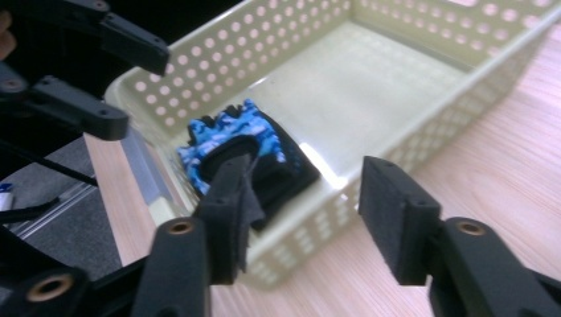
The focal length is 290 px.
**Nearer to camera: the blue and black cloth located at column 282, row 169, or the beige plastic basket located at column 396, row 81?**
blue and black cloth

